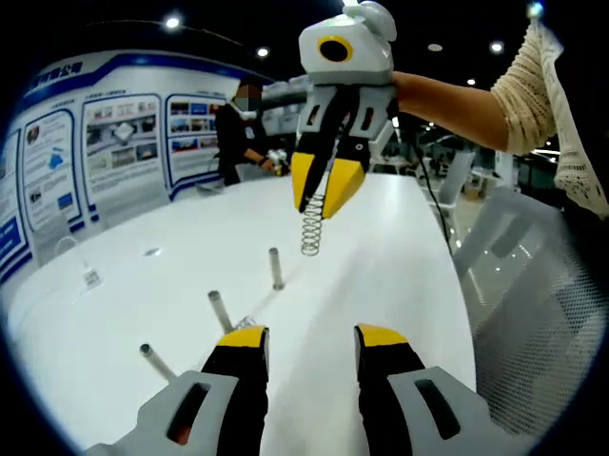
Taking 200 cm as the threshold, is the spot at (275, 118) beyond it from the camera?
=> Yes.
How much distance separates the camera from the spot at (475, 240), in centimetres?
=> 25.9
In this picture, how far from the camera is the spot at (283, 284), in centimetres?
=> 26.7
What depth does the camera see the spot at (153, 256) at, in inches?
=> 13.9
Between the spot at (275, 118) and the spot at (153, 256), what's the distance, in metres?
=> 2.820
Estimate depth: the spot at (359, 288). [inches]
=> 10.1
